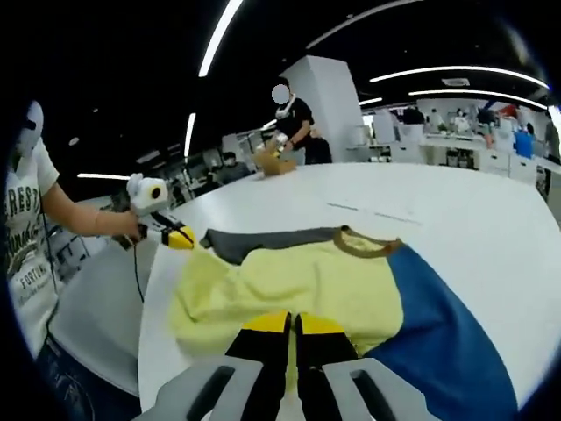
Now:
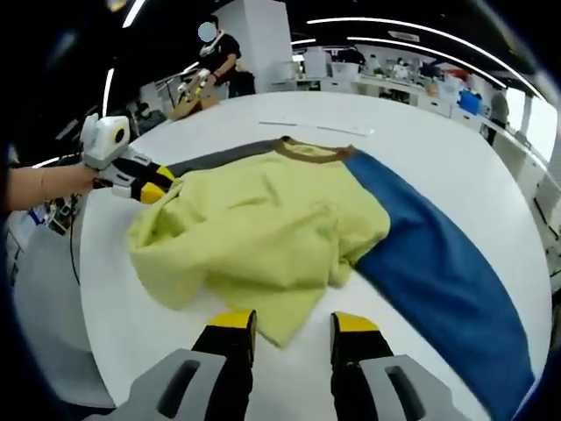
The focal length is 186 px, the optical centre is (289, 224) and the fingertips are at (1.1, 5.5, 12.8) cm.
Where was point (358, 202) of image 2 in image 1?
[386, 301]
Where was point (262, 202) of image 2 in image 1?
[306, 291]
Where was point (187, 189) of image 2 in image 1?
[248, 266]
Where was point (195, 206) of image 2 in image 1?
[250, 286]
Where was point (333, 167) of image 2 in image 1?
[376, 264]
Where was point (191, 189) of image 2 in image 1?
[252, 268]
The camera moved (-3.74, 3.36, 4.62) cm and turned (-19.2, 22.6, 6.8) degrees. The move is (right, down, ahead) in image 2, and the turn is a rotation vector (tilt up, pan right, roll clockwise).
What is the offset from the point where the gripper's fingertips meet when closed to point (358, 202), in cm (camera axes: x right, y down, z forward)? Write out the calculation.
Match in image 1: (386, 301)
Lens distortion: too large to triangulate
Depth: about 18.4 cm
Right of the camera: about 7.2 cm
Down from the camera: about -2.3 cm
Offset = (right, down, depth) - fingertips = (7.2, -2.3, 18.4) - (1.1, 5.5, 12.8) = (6.1, -7.8, 5.6) cm
Between the fingers? no
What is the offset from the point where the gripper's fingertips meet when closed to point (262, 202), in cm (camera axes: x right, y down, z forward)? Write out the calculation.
Match in image 1: (306, 291)
Lens distortion: too large to triangulate
Depth: about 20.7 cm
Right of the camera = (x - centre x) * depth / focal length = (262 - 289) * 20.7 / 186 = -3.0 cm
Down from the camera = (y - centre y) * depth / focal length = (202 - 224) * 20.7 / 186 = -2.4 cm
Offset = (right, down, depth) - fingertips = (-3.0, -2.4, 20.7) - (1.1, 5.5, 12.8) = (-4.1, -7.9, 7.9) cm
Between the fingers? no
